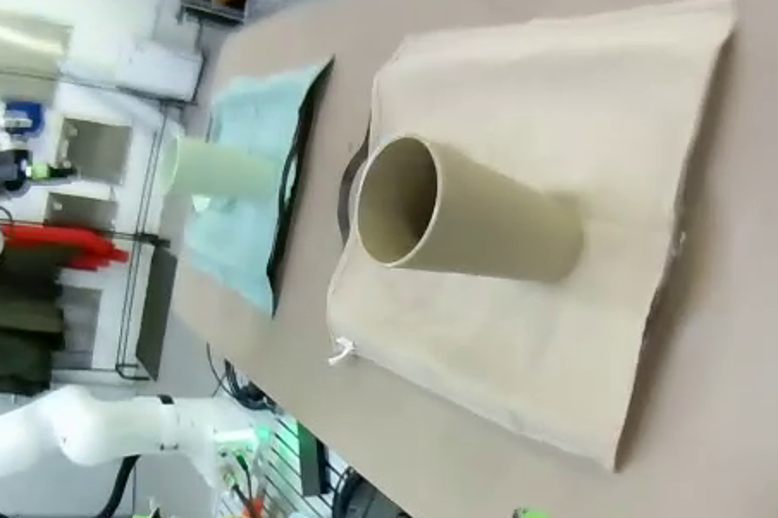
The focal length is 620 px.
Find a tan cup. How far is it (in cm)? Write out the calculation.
Location: (460, 229)
Endpoints: (463, 274), (476, 161)
Size in the image = √((476 - 463)² + (274 - 161)²) = 114 px
Physical size ≈ 7.4 cm
Distance = focal length × physical size / size in the image = 620 × 7.4 / 114 = 40.2 cm
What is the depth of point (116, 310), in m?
4.312
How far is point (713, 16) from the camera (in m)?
0.339
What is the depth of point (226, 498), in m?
1.218
